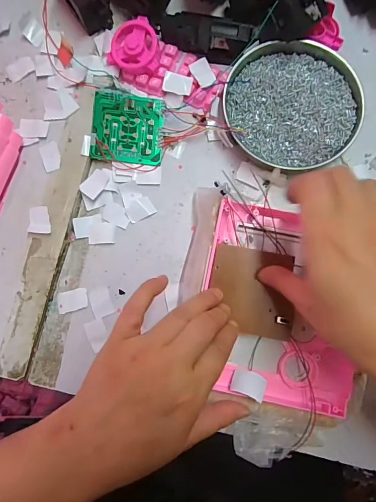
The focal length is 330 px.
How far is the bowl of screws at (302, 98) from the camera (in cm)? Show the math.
Edge pixels: (222, 104), (364, 104)
Physical size: about 14.5 cm
Size in pixels = 364 - 222 = 142 px
Depth = focal length * physical size / size in pixels = 330 * 14.5 / 142 = 33.7 cm
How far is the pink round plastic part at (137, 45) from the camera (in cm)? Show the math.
Edge pixels: (139, 16), (139, 75)
Physical size: about 6.0 cm
Size in pixels = 75 - 16 = 59 px
Depth = focal length * physical size / size in pixels = 330 * 6.0 / 59 = 33.6 cm
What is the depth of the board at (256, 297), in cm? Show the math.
Edge pixels: (252, 249), (252, 335)
Physical size: about 7.3 cm
Size in pixels = 335 - 249 = 86 px
Depth = focal length * physical size / size in pixels = 330 * 7.3 / 86 = 28.0 cm
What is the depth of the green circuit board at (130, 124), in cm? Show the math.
Edge pixels: (124, 93), (124, 163)
Physical size: about 7.1 cm
Size in pixels = 163 - 93 = 70 px
Depth = focal length * physical size / size in pixels = 330 * 7.1 / 70 = 33.5 cm
